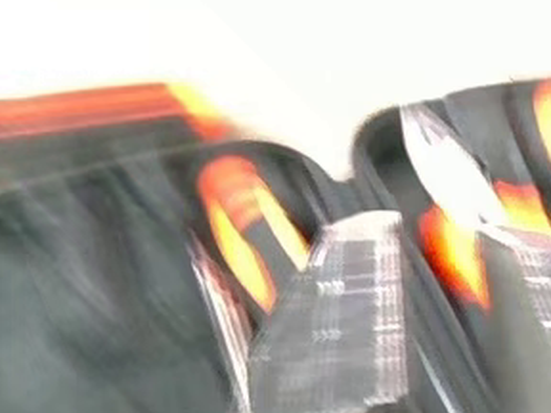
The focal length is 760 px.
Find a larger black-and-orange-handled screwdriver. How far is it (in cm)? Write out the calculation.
Pixel: (261, 243)
Endpoints: (216, 251), (282, 209)
Span in the image = √((282 − 216)² + (251 − 209)²) = 78 px
Real span ≈ 2.4 cm
Distance = focal length × real span / span in the image = 760 × 2.4 / 78 = 23.4 cm
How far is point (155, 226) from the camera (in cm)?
23.8
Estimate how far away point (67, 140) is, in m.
0.27
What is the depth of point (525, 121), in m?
0.27
